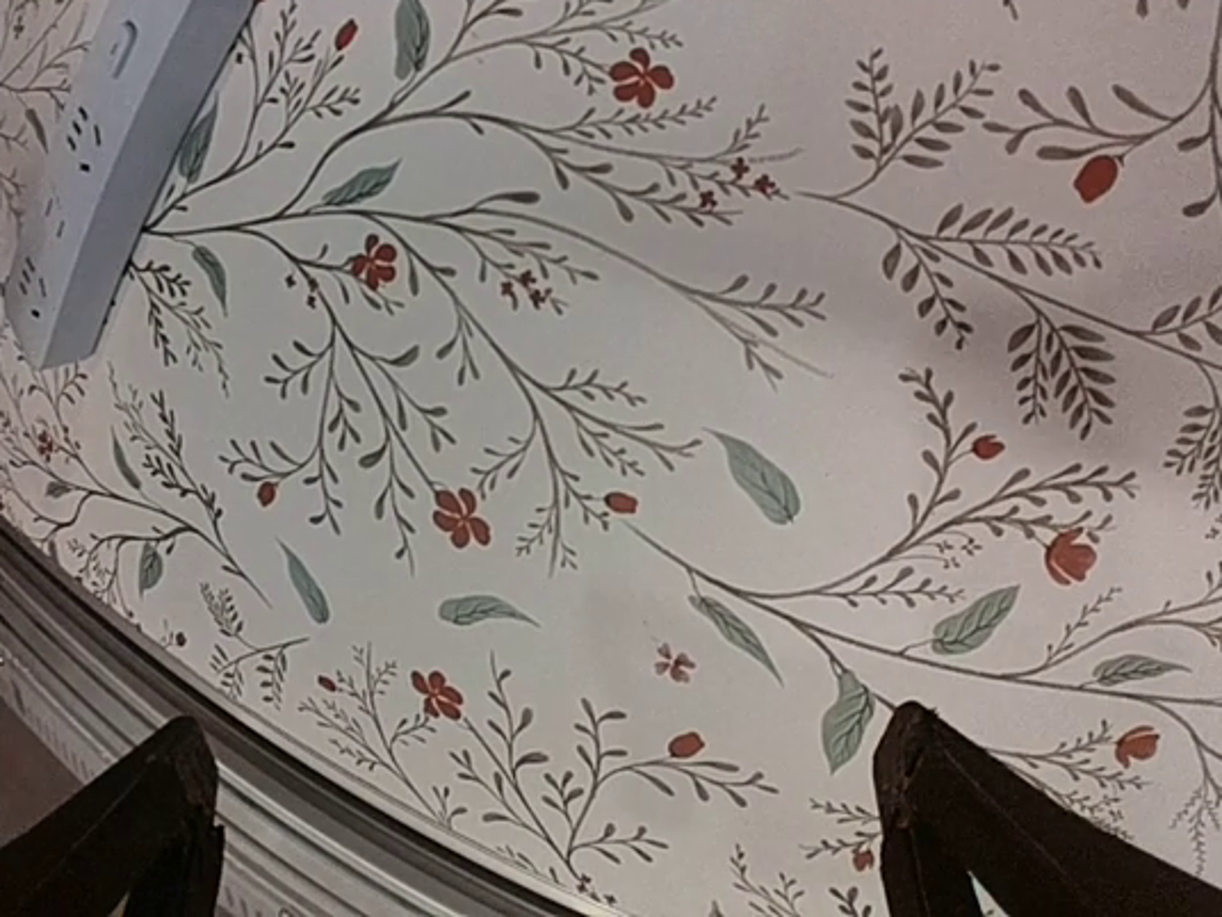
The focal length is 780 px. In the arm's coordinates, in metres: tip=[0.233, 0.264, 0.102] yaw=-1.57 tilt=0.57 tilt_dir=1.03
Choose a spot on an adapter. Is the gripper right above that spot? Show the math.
Adapter: at (176, 14)
Spot straight below the gripper: (735, 535)
Gap right in the picture: about -0.155 m
Gap up in the picture: about 0.142 m
Picture right, in the arm's axes = (cos(yaw), sin(yaw)) = (cos(-1.57), sin(-1.57)) = (0.001, -1.000)
Picture up, in the arm's axes = (-sin(yaw), cos(yaw)) = (1.000, 0.001)
Move = gap right * picture right + gap up * picture up = -0.155 * (0.001, -1.000) + 0.142 * (1.000, 0.001) = (0.142, 0.155) m
Target = tip + move = (0.233, 0.264) + (0.142, 0.155) = (0.375, 0.419) m
Distance to move = sqrt(0.142^2 + 0.155^2) = 0.210 m
Lined up (within 0.02 m)? 0.210 >= 0.02, so no
